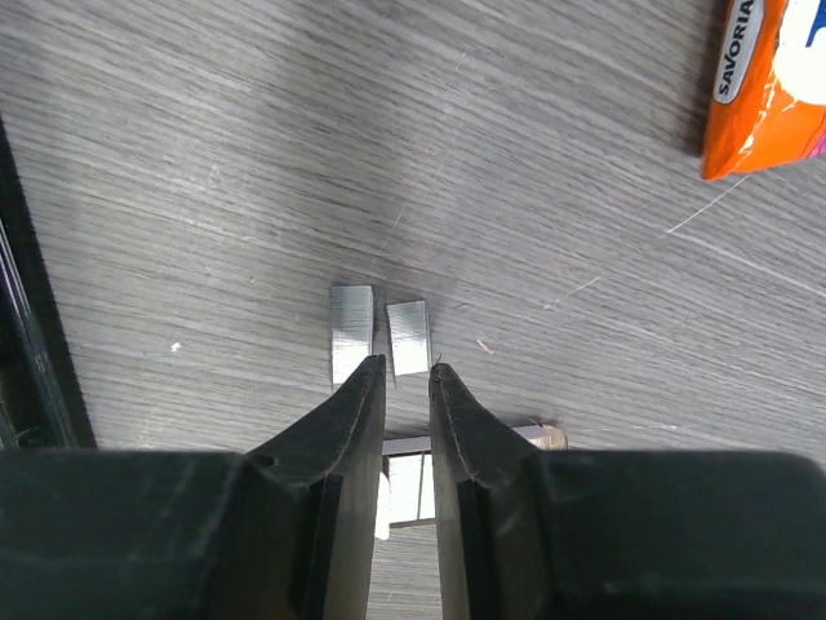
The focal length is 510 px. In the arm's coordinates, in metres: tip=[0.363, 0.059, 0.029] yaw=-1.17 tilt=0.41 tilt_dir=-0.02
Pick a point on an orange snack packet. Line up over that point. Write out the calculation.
Orange snack packet: pixel (767, 115)
Where the gripper would land: (401, 354)
Offset right in the image ≈ 0.085 m
Offset up in the image ≈ 0.072 m
Image right, in the arm's axes = (cos(yaw), sin(yaw)) = (cos(-1.17), sin(-1.17)) = (0.390, -0.921)
Image up, in the arm's axes = (-sin(yaw), cos(yaw)) = (0.921, 0.390)
Move = offset right * image right + offset up * image up = 0.085 * (0.390, -0.921) + 0.072 * (0.921, 0.390) = (0.099, -0.050) m
Target = tip + move = (0.363, 0.059) + (0.099, -0.050) = (0.462, 0.009) m
Distance to move = sqrt(0.099^2 + (-0.050)^2) = 0.111 m
Lined up before the move (within 0.02 m)? 0.111 >= 0.02, so no
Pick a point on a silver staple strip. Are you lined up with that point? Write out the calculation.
Silver staple strip: pixel (351, 302)
Where the gripper would land: (401, 354)
Offset right in the image ≈ -0.014 m
Offset up in the image ≈ 0.018 m
Image right, in the arm's axes = (cos(yaw), sin(yaw)) = (cos(-1.17), sin(-1.17)) = (0.390, -0.921)
Image up, in the arm's axes = (-sin(yaw), cos(yaw)) = (0.921, 0.390)
Move = offset right * image right + offset up * image up = -0.014 * (0.390, -0.921) + 0.018 * (0.921, 0.390) = (0.011, 0.020) m
Target = tip + move = (0.363, 0.059) + (0.011, 0.020) = (0.374, 0.079) m
Distance to move = sqrt(0.011^2 + 0.020^2) = 0.023 m
Lined up (within 0.02 m)? 0.023 >= 0.02, so no
